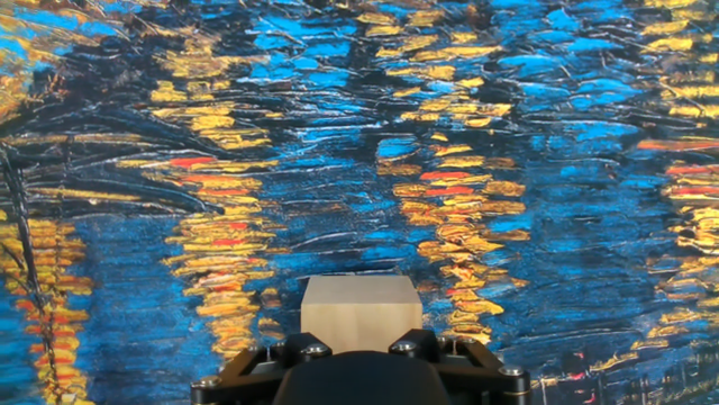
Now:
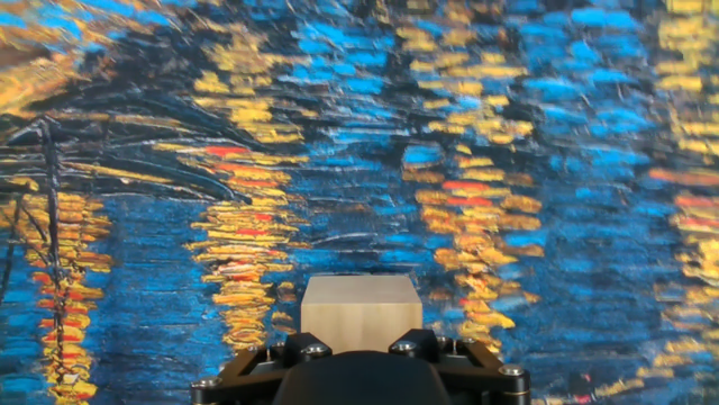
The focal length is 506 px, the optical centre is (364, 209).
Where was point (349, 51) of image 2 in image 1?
[309, 43]
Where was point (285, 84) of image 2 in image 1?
[245, 86]
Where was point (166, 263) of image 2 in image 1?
[147, 281]
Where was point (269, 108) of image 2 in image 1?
[230, 112]
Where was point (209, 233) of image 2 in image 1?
[185, 247]
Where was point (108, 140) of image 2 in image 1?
[69, 161]
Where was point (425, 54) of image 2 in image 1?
[390, 39]
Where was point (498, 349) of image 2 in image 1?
[488, 335]
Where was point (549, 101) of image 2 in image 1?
[527, 77]
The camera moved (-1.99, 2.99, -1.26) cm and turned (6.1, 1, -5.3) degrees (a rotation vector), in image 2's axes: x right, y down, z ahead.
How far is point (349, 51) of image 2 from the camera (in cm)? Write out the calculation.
Match in image 1: (309, 43)
Lens distortion: small
Without the rotation = (309, 43) rotated by (-6.1, -1, 5.3) degrees = (314, 96)
Shift in y = 96 - 51 = 45 px
Pixels from centre = 96 - 209 = -113 px
Depth = (focal length * move down - pixels from centre * move ahead) / shift = (506 * 2.99 - (-113) * (-1.26)) / 45 = (1512.94 - 142.38) / 45 = 1370.56 / 45 = 30.5 cm
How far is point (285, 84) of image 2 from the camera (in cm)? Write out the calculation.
Match in image 1: (245, 86)
Lens distortion: small
Without the rotation = (245, 86) rotated by (-6.1, -1, 5.3) degrees = (247, 131)
Shift in y = 131 - 84 = 47 px
Pixels from centre = 131 - 209 = -78 px
Depth = (focal length * move down - pixels from centre * move ahead) / shift = (506 * 2.99 - (-78) * (-1.26)) / 47 = (1512.94 - 98.28) / 47 = 1414.66 / 47 = 30.1 cm
